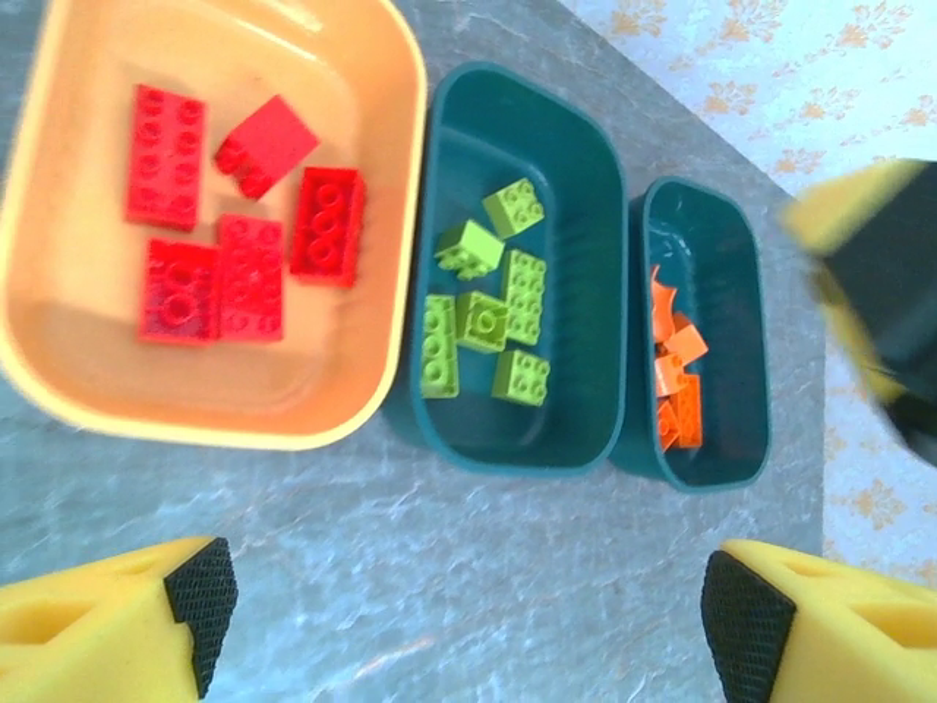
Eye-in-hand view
1. Were the photo reflected across its vertical midline, where would the red bricks at 226,223 end up, right or left?
right
2. If someone pokes the left side of the lime green bricks at 491,315 from the camera's perspective, does it slide farther or closer with respect to the orange bricks at 677,374?
closer
3. Which way do you tap the red bricks at 226,223, left or right in this view, to close the gap between it and the orange bricks at 677,374?
right
